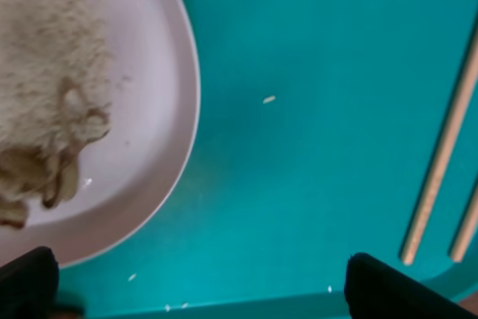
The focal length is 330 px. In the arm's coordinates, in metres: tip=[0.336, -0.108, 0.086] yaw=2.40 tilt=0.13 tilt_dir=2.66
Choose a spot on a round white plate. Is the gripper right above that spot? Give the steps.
Round white plate: at (133, 163)
Spot straight below the gripper: (183, 161)
Gap right in the picture ≈ -0.024 m
Gap up in the picture ≈ -0.006 m
Picture right, in the arm's axes = (cos(yaw), sin(yaw)) = (cos(2.40), sin(2.40)) = (-0.737, 0.675)
Picture up, in the arm's axes = (-sin(yaw), cos(yaw)) = (-0.675, -0.737)
Move = gap right × picture right + gap up × picture up = -0.024 × (-0.737, 0.675) + (-0.006) × (-0.675, -0.737) = (0.022, -0.012) m
Goal = tip + move = (0.336, -0.108) + (0.022, -0.012) = (0.358, -0.120) m
Length of the move = √(0.022² + (-0.012)²) = 0.025 m
Lined up (within 0.02 m)? 0.025 ≥ 0.02, so no
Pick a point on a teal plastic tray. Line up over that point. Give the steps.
Teal plastic tray: at (336, 38)
Spot straight below the gripper: (183, 161)
Gap right in the picture ≈ 0.075 m
Gap up in the picture ≈ 0.055 m
Picture right, in the arm's axes = (cos(yaw), sin(yaw)) = (cos(2.40), sin(2.40)) = (-0.737, 0.675)
Picture up, in the arm's axes = (-sin(yaw), cos(yaw)) = (-0.675, -0.737)
Move = gap right × picture right + gap up × picture up = 0.075 × (-0.737, 0.675) + 0.055 × (-0.675, -0.737) = (-0.092, 0.010) m
Goal = tip + move = (0.336, -0.108) + (-0.092, 0.010) = (0.244, -0.098) m
Length of the move = √((-0.092)² + 0.010²) = 0.093 m
Lined up to begin with (within 0.02 m)? 0.093 ≥ 0.02, so no
